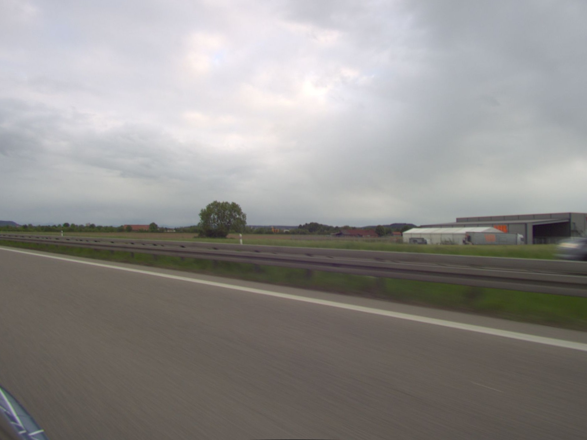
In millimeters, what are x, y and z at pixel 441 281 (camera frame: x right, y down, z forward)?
(2767, 1125, 6831)

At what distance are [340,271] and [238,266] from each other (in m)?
4.20

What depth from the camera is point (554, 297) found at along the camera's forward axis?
6090mm

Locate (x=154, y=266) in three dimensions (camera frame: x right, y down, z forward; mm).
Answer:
(-5057, 1650, 13367)

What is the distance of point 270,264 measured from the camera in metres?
9.71

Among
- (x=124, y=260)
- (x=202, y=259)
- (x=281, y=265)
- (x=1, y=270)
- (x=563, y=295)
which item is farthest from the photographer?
(x=124, y=260)

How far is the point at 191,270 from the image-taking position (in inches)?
468

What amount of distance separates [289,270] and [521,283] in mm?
6322

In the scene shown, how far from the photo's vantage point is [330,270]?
27.8 feet

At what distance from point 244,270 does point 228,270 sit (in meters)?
0.53

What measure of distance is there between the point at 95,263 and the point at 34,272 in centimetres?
333

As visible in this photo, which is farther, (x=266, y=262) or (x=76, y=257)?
(x=76, y=257)

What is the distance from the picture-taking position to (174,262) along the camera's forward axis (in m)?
13.9

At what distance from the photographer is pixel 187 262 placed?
513 inches

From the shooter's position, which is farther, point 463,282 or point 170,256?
point 170,256

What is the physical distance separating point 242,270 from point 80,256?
428 inches

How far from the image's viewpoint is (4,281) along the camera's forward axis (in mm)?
9892

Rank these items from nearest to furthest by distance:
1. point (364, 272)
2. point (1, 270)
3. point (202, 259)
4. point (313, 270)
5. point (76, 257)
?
point (364, 272) → point (313, 270) → point (202, 259) → point (1, 270) → point (76, 257)

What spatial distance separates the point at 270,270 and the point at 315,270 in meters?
2.10

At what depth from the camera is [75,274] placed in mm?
11512

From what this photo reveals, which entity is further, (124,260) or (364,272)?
(124,260)

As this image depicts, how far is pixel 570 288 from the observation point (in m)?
5.53

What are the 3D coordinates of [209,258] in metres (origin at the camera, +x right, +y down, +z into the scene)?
(-2.65, 1.18, 11.58)
